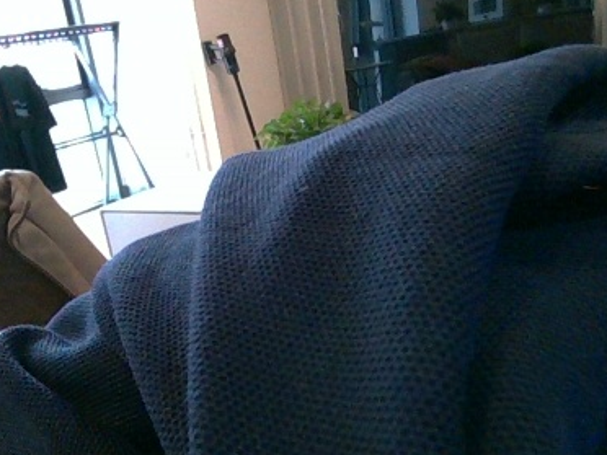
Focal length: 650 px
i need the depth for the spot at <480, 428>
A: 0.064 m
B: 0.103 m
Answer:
A: 0.064 m
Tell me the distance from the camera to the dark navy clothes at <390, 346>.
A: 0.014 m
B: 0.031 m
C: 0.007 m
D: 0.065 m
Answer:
D: 0.065 m
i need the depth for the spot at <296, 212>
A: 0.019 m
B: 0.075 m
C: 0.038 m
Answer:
B: 0.075 m
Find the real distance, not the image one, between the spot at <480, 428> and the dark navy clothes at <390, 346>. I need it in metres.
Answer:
0.012 m
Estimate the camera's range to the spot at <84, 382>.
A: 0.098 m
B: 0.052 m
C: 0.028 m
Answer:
A: 0.098 m
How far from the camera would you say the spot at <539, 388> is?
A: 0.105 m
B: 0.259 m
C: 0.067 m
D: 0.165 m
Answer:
C: 0.067 m
